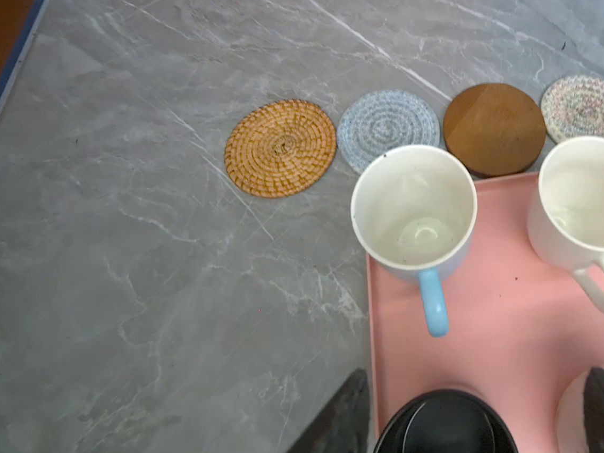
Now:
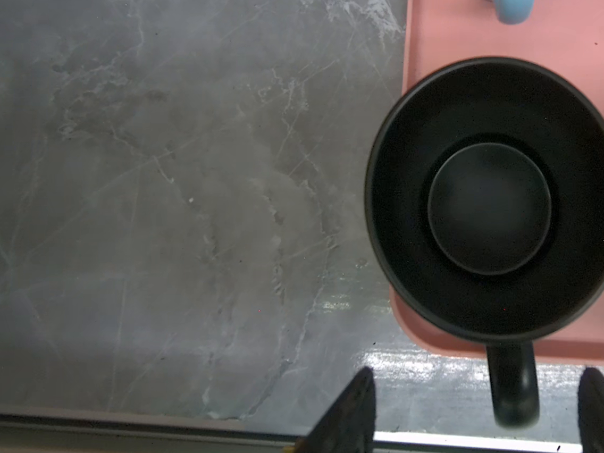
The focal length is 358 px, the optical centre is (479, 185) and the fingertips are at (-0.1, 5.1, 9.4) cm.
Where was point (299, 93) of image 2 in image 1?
[291, 386]
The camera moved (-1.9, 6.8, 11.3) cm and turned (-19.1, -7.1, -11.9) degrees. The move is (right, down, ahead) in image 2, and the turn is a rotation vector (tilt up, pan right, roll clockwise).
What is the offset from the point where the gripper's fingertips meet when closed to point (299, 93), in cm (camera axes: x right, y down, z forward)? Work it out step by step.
In image 1: (291, 386)
Lens distortion: small, but non-square pixels can throw off triangulation
Depth ≈ 21.4 cm
Right of the camera ≈ -10.7 cm
Down from the camera ≈ -5.2 cm
From the fingertips = (right, down, depth) − fingertips = (-10.7, -5.2, 21.4) − (-0.1, 5.1, 9.4) = (-10.6, -10.3, 12.0) cm
Between the fingers? no
